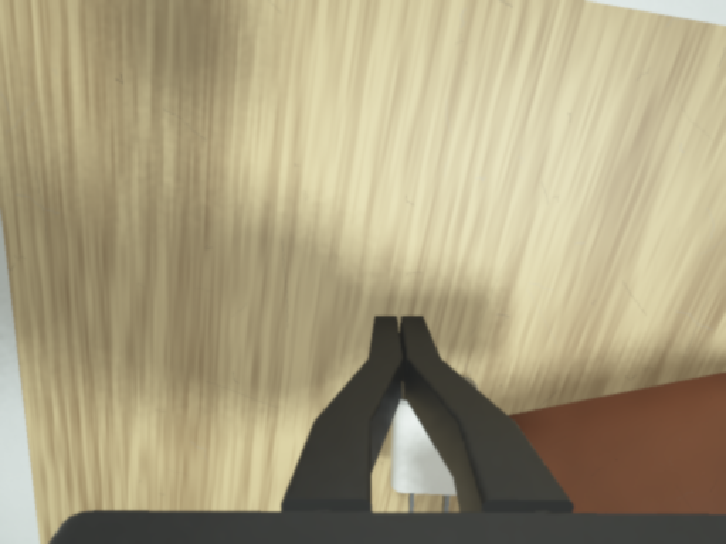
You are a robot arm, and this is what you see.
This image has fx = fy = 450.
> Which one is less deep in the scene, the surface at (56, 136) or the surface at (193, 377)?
surface at (56, 136)
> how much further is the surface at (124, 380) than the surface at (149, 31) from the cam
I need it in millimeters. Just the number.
41
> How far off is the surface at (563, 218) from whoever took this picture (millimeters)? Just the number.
136
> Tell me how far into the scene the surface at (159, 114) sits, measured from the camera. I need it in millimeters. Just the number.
132
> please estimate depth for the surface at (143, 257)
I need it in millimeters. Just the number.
148
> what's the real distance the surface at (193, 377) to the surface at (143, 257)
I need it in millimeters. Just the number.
47
